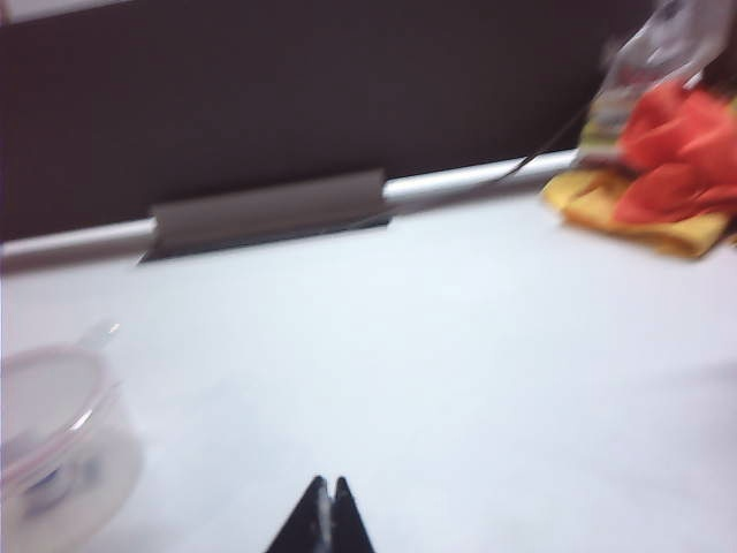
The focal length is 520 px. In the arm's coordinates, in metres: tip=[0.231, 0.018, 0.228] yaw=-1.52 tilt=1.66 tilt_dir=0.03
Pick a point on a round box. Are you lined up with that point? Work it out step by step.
Round box: pixel (52, 451)
Where the gripper would land if lowered vertically: below the image
Error right in the image ≈ -0.219 m
Error up in the image ≈ 0.160 m
Image right, in the arm's axes = (cos(yaw), sin(yaw)) = (cos(-1.52), sin(-1.52)) = (0.051, -0.999)
Image up, in the arm's axes = (-sin(yaw), cos(yaw)) = (0.999, 0.051)
Move = error right * image right + error up * image up = -0.219 * (0.051, -0.999) + 0.160 * (0.999, 0.051) = (0.149, 0.227) m
New position = tip + move = (0.231, 0.018) + (0.149, 0.227) = (0.380, 0.245) m
Distance to move = sqrt(0.149^2 + 0.227^2) = 0.272 m
Lined up (within 0.02 m)? 0.272 >= 0.02, so no
